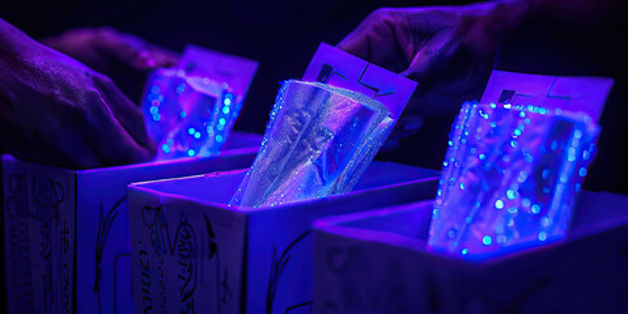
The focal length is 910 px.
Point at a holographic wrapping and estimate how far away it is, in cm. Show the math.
Location: (509, 178)
Edge pixels: (431, 249), (582, 115)
Apparent span = √((582 - 431)² + (249 - 115)²) = 202 px
Physical span ≈ 15.0 cm
Distance = focal length · physical span / apparent span = 910 · 15.0 / 202 = 67.6 cm
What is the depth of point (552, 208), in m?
0.674
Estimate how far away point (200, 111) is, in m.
0.996
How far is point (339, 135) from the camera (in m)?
0.784
